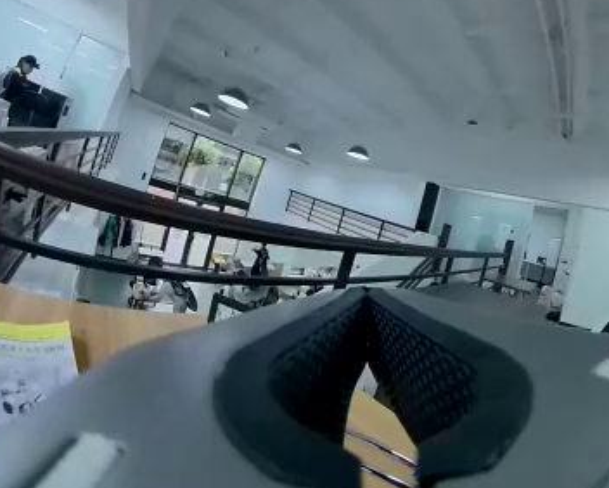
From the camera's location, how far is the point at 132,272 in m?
0.861

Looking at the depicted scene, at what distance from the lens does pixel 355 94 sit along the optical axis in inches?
204.25

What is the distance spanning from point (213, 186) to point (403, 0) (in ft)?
21.591

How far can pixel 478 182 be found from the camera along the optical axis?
15.360 ft

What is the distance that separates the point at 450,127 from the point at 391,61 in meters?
2.482

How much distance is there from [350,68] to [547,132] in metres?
4.254

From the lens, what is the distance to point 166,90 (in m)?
6.032

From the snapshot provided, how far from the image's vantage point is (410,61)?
3.245 m

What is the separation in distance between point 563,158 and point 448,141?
2.535 metres

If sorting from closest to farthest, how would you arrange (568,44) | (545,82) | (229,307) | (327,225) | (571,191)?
1. (229,307)
2. (568,44)
3. (545,82)
4. (571,191)
5. (327,225)

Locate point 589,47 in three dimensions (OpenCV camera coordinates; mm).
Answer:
(3075, -1928, 1210)

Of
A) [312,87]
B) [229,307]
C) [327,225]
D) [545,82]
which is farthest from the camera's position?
[327,225]

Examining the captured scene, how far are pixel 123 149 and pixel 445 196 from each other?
8668mm

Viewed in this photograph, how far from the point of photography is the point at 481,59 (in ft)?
8.120

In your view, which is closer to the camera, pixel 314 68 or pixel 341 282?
pixel 341 282

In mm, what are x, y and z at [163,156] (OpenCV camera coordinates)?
(-4004, -2181, 6846)

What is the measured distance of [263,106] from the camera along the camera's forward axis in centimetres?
650.0

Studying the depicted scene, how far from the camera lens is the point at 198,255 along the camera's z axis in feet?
29.098

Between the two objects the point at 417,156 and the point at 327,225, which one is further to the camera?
the point at 327,225

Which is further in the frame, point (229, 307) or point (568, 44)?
point (568, 44)

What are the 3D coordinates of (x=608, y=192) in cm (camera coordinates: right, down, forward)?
(523.6, -44.2, 267.8)

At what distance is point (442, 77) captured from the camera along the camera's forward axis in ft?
10.900

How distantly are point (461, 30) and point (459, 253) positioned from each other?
2.798m
